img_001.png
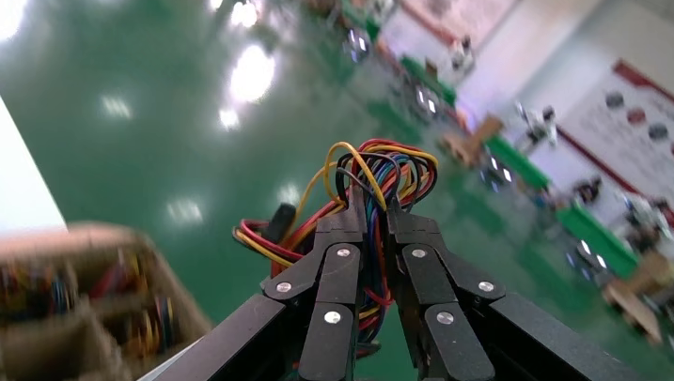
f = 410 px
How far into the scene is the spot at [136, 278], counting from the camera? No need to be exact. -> Close to 21 inches.
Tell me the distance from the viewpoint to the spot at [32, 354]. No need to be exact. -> 17 inches from the camera.
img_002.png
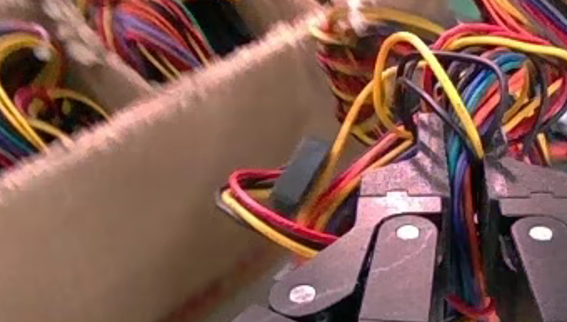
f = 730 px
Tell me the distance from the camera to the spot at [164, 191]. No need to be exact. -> It's about 12 inches away.
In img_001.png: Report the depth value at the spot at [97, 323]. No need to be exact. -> About 18 inches from the camera.
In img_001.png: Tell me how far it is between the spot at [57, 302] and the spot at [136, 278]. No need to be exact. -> Just about 4 inches.
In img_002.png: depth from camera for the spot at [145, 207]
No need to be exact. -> Its depth is about 12 inches.
